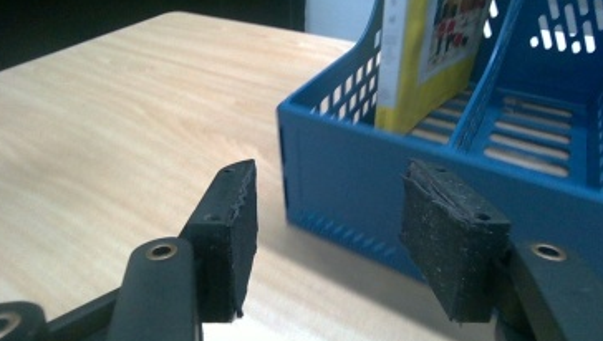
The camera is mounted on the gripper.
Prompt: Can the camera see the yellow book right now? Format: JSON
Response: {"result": true}

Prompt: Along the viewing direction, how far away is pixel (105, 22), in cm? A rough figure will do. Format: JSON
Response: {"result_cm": 128}

